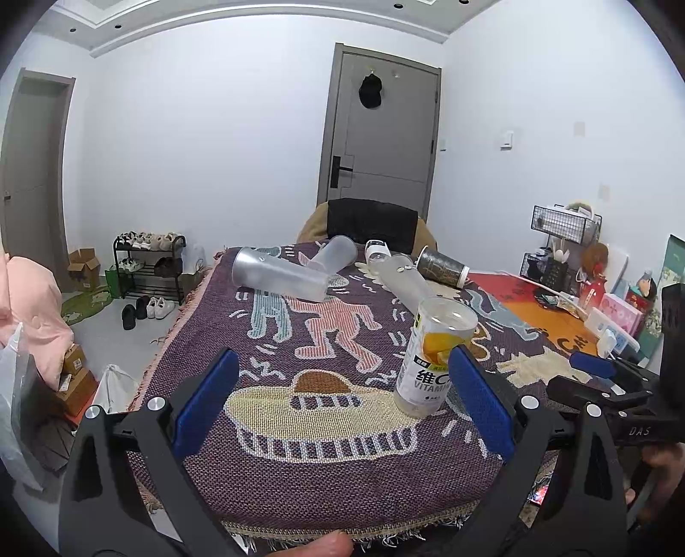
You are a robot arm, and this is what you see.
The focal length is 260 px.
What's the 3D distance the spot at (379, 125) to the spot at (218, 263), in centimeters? 168.7 centimeters.
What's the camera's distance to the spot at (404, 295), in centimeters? 50.4 centimeters.
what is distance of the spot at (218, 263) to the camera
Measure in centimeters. 58.2 centimeters.
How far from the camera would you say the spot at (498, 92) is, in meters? 1.047 meters.
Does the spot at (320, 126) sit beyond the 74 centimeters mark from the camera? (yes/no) Yes.
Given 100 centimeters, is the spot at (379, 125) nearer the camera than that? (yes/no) No.
